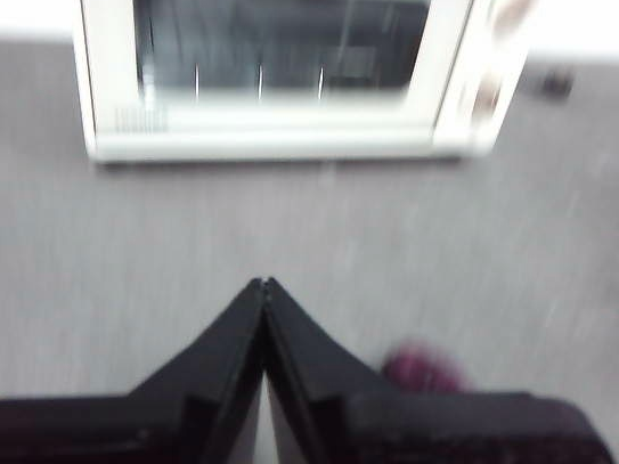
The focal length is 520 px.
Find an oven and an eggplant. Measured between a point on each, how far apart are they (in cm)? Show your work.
Oven: at (283, 42), depth ~ 39.5 cm
Eggplant: at (426, 369), depth ~ 30.1 cm
Gap in the image plane ~ 23.1 cm
Depth gap = 39.5 - 30.1 = 9.4 cm
Straight-line distance = sqrt(gap in the image plane**2 + depth gap**2) = sqrt(23.1**2 + 9.4**2) = 24.9 cm
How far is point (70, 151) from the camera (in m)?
0.491
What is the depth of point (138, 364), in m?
0.298
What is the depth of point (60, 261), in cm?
36.2
